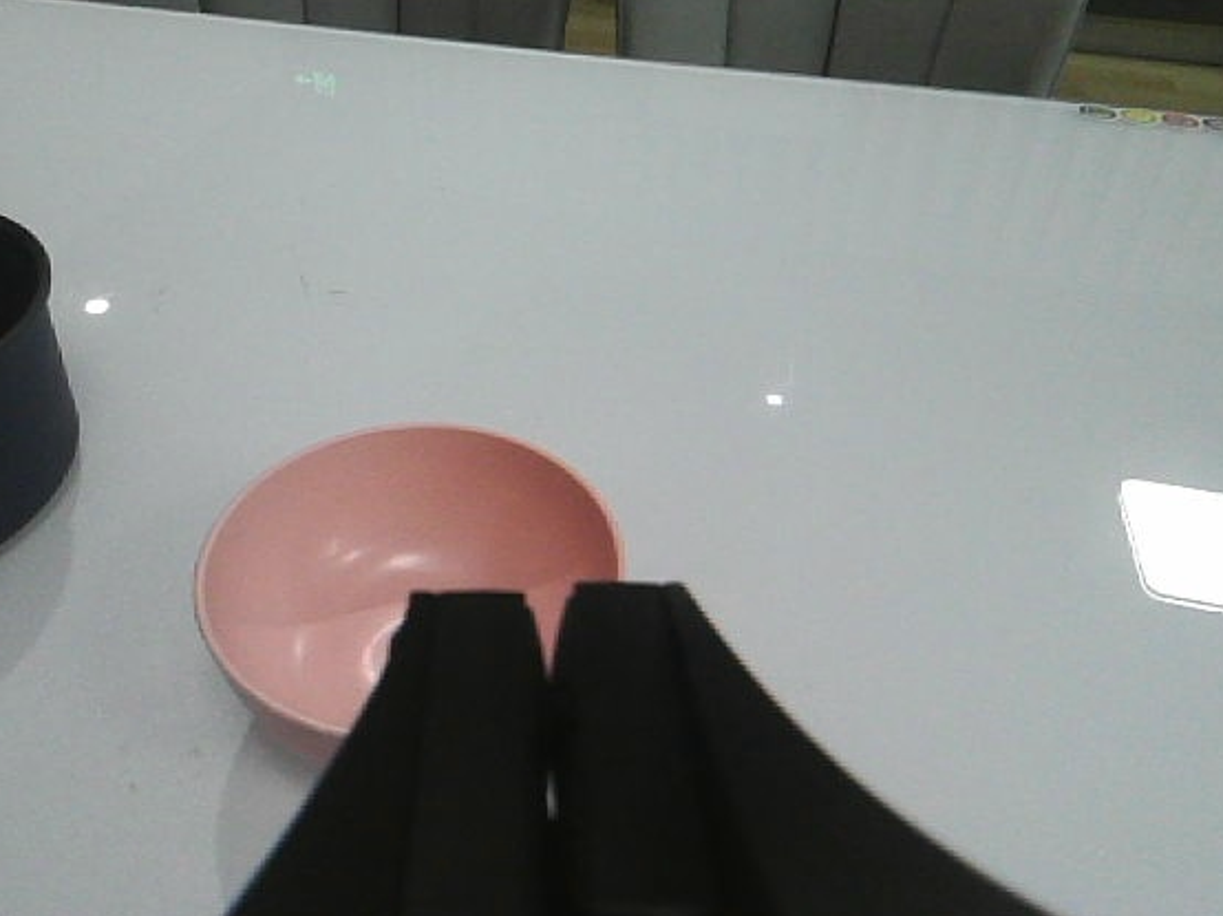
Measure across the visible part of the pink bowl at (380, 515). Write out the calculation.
Actual span: about 13.2 cm
Edge pixels: (212, 650), (579, 479)
Span in pixels = sqrt((579 - 212)^2 + (650 - 479)^2) = 405 px
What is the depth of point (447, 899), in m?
0.072
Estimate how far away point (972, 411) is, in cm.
50.9
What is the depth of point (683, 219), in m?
0.658
